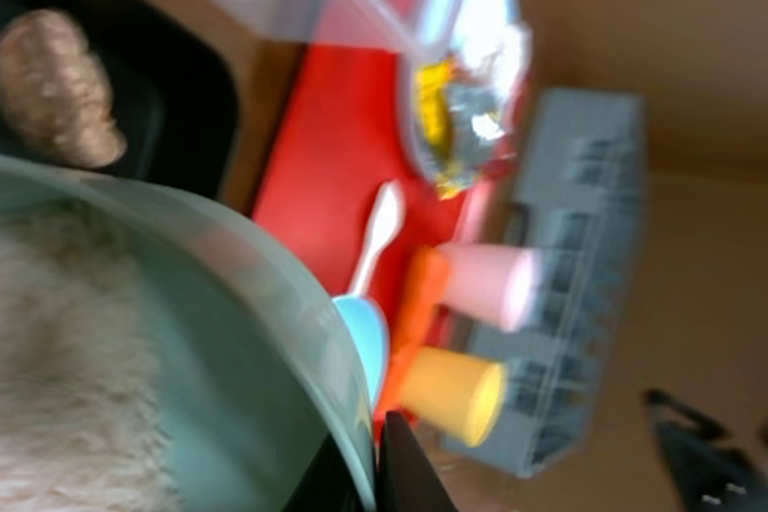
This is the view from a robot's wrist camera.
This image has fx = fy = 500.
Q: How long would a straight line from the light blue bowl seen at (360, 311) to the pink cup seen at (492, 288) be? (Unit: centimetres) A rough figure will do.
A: The light blue bowl seen at (360, 311) and the pink cup seen at (492, 288) sit about 14 centimetres from each other.
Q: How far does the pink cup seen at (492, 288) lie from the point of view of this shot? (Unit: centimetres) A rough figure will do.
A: The range from the camera to the pink cup seen at (492, 288) is 42 centimetres.
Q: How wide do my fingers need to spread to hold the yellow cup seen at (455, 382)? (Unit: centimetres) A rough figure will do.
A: The width across the yellow cup seen at (455, 382) works out to 9 centimetres.
